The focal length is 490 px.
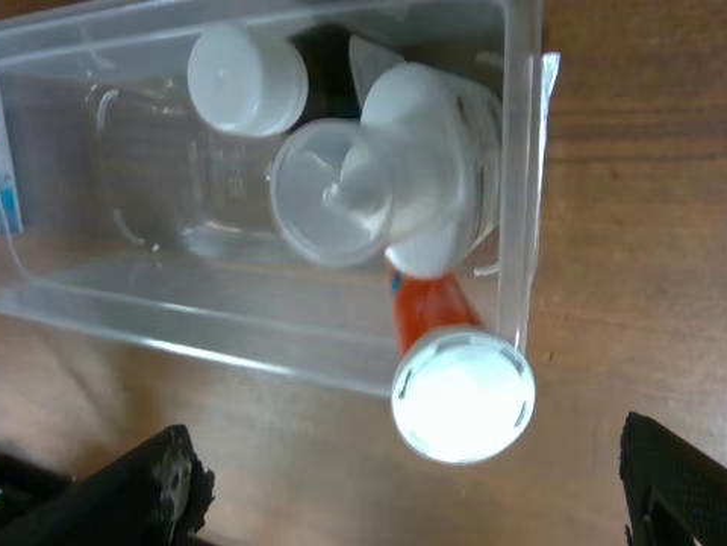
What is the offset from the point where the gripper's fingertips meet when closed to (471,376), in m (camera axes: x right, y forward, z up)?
(0.020, 0.018, 0.011)

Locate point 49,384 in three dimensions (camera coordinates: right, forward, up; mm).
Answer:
(-294, 472, -104)

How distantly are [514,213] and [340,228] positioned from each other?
0.053 m

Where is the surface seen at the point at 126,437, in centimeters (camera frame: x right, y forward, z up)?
(-20.5, 43.6, -14.3)

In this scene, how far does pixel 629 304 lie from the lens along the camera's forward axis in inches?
8.41

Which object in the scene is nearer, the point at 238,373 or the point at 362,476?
the point at 362,476

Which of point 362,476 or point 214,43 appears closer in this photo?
point 214,43

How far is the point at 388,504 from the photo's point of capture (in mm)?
315

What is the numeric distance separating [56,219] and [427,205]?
37.2 centimetres

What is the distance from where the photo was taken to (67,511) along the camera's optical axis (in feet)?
0.210

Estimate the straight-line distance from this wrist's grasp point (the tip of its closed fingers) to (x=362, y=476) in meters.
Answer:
0.245

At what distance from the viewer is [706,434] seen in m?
0.213

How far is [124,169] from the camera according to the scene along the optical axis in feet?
1.121

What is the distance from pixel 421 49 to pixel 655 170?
0.115 meters

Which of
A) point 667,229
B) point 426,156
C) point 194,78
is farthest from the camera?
point 667,229

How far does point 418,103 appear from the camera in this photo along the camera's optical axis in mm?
133

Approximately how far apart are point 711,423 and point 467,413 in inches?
6.52

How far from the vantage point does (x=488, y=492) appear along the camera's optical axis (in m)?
0.277

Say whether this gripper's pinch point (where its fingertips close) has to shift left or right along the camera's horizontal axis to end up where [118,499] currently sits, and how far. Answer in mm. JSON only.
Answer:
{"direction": "left", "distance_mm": 40}

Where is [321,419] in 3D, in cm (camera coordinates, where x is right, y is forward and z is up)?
(-2.7, 32.2, -9.5)

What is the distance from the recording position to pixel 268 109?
0.140m

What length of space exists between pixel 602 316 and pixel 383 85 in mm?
151

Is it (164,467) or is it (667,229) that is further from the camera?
(667,229)

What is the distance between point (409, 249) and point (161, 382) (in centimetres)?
31.5

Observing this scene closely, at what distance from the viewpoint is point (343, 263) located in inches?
4.18

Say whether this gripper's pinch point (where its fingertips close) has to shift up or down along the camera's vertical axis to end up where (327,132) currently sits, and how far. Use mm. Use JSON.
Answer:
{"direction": "up", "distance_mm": 64}

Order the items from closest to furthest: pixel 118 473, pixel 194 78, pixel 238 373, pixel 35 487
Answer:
pixel 118 473, pixel 194 78, pixel 238 373, pixel 35 487
